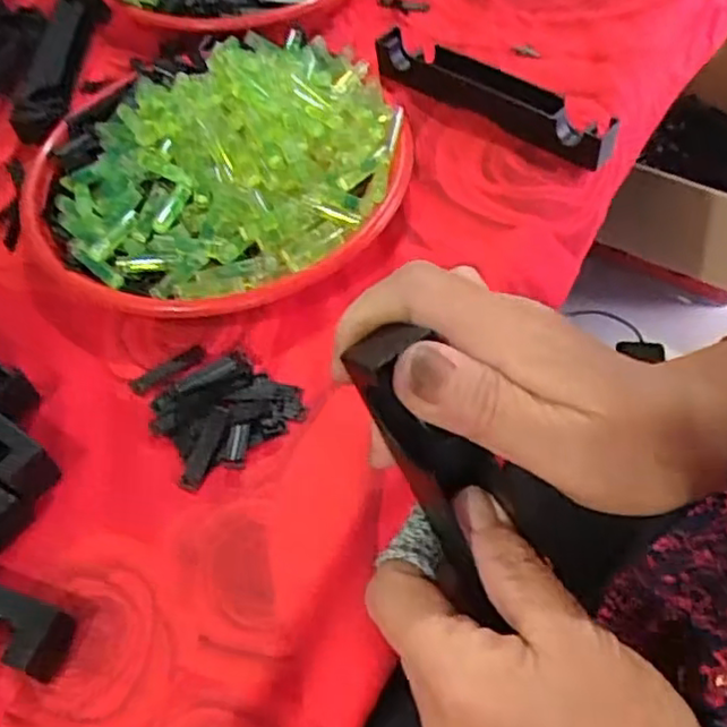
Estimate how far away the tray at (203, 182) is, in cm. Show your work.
Edge pixels: (62, 254), (400, 113)
Actual size ≈ 23.8 cm
Size in pixels = √((400 − 62)² + (254 − 113)²) = 366 px
Focal length ≈ 750 px
Depth = focal length × actual size / size in pixels = 750 × 23.8 / 366 = 48.8 cm
